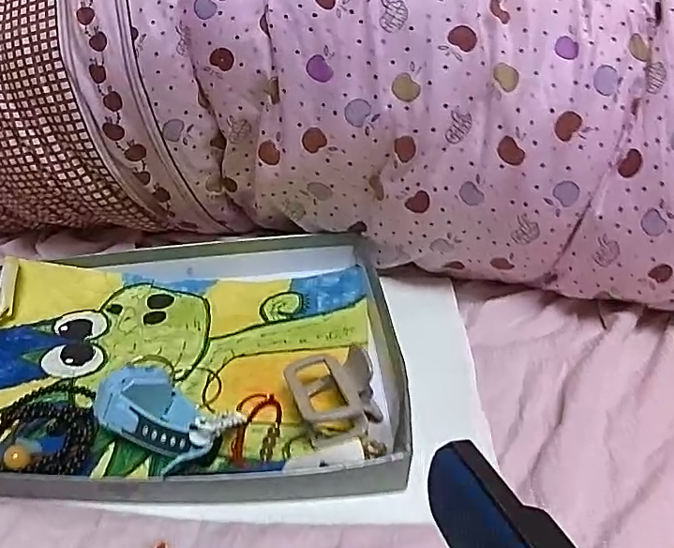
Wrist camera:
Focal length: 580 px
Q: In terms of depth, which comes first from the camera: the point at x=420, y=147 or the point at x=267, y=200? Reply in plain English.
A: That would be the point at x=420, y=147.
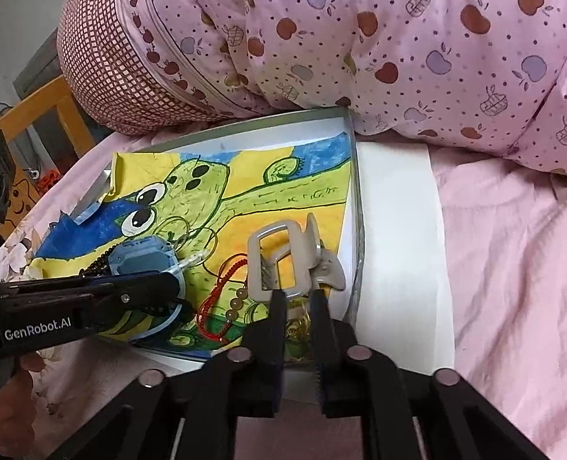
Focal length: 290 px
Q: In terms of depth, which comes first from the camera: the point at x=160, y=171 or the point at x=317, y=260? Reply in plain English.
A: That would be the point at x=317, y=260.
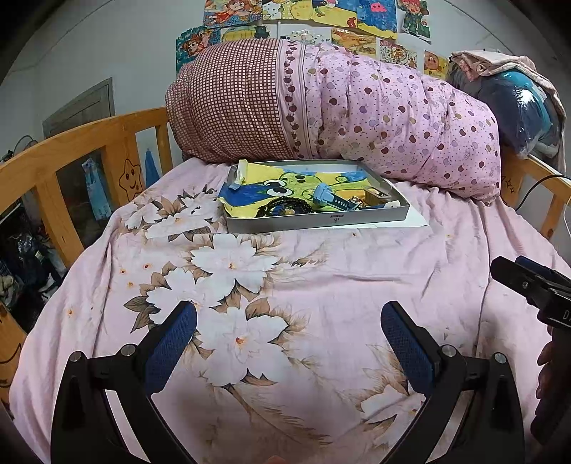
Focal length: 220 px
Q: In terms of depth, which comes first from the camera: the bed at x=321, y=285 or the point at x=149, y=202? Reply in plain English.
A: That would be the bed at x=321, y=285.
